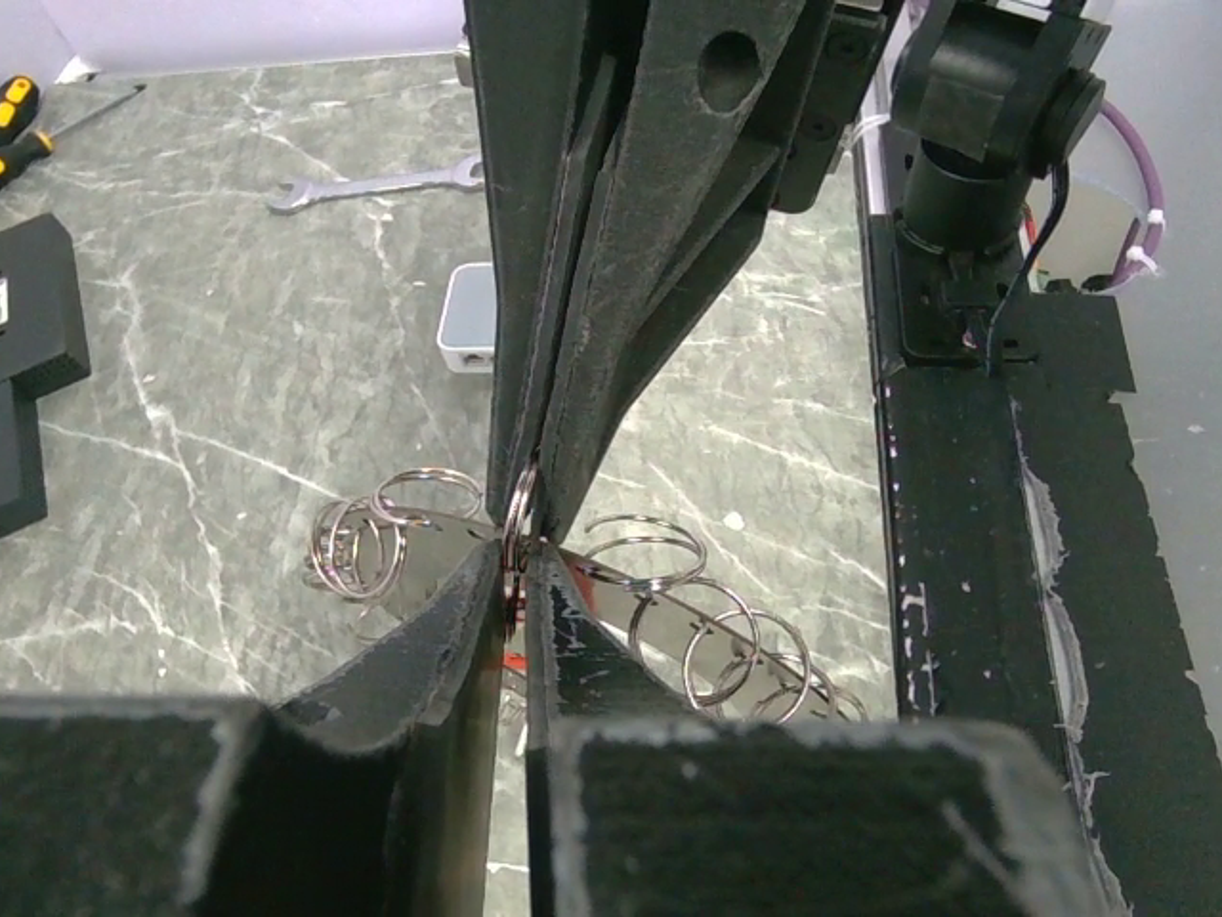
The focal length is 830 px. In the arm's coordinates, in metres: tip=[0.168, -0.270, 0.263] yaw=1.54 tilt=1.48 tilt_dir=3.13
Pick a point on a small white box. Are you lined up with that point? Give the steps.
Small white box: pixel (468, 314)
Going straight down, the gripper lands at: (634, 823)
Offset right in the image ≈ -0.085 m
Offset up in the image ≈ 0.282 m
Image right, in the arm's axes = (cos(yaw), sin(yaw)) = (cos(1.54), sin(1.54)) = (0.031, 1.000)
Image up, in the arm's axes = (-sin(yaw), cos(yaw)) = (-1.000, 0.031)
Move = offset right × image right + offset up × image up = -0.085 × (0.031, 1.000) + 0.282 × (-1.000, 0.031) = (-0.285, -0.076) m
Goal = tip + move = (0.168, -0.270) + (-0.285, -0.076) = (-0.117, -0.346) m
Distance to move = √((-0.285)² + (-0.076)²) = 0.295 m
Lined up (within 0.02 m)? 0.295 ≥ 0.02, so no
